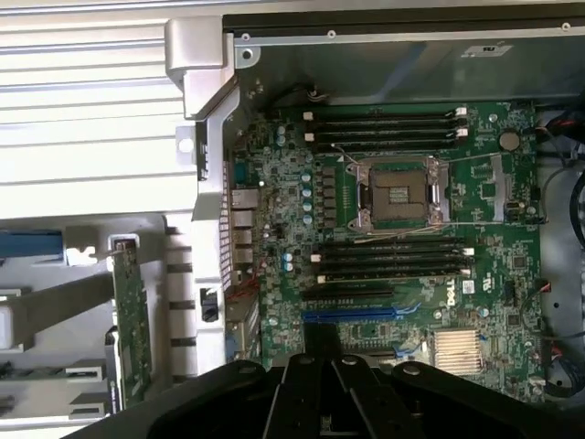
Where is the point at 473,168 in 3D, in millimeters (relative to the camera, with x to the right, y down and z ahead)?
(180, -54, 354)

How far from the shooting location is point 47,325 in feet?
0.897

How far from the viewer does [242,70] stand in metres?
0.213

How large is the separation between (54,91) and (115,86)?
0.066 metres

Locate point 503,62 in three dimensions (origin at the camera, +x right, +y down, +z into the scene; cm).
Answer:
(15.9, -12.1, 26.8)

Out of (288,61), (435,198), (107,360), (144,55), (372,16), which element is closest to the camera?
(372,16)

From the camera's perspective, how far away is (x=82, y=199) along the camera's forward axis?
0.379 meters

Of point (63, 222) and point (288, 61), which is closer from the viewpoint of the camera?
point (288, 61)

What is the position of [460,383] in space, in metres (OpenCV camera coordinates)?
(0.044, 0.042, 0.094)

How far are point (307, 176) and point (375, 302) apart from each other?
0.462ft

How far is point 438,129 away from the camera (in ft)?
1.157

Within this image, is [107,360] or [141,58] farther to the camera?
[141,58]

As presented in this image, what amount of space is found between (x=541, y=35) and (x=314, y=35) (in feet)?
0.443

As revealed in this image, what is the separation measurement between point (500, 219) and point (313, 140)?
0.201 m

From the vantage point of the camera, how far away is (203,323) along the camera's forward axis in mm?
207

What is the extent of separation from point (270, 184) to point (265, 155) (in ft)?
0.093

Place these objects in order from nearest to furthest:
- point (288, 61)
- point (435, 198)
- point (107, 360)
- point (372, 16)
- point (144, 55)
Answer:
point (372, 16) < point (288, 61) < point (107, 360) < point (435, 198) < point (144, 55)

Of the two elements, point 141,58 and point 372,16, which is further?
point 141,58

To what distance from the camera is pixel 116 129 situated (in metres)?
0.378

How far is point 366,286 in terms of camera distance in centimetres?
35.7

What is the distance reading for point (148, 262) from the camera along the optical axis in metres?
0.377

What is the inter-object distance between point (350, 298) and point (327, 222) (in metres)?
0.078

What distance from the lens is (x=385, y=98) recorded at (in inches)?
13.59
